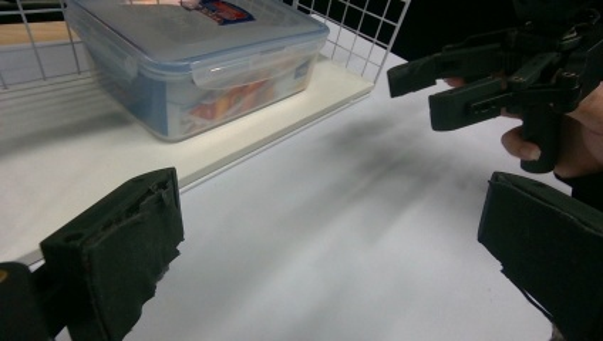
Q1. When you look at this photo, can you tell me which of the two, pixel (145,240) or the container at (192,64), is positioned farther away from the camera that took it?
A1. the container at (192,64)

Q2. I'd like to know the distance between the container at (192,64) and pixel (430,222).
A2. 22.1 cm

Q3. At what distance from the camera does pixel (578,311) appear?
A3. 6.3 cm

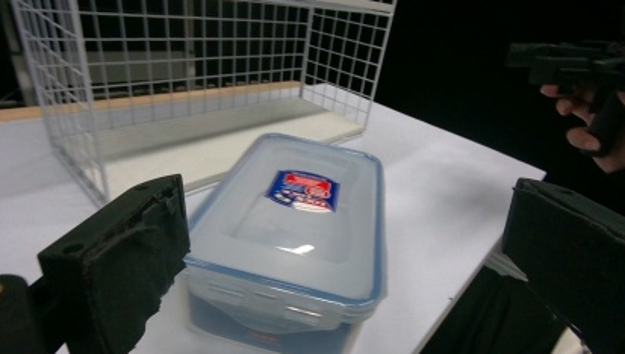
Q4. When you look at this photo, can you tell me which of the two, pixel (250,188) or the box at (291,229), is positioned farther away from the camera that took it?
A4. pixel (250,188)

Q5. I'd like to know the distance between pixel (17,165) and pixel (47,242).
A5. 13.5 cm

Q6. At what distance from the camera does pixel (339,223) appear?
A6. 22.4 cm

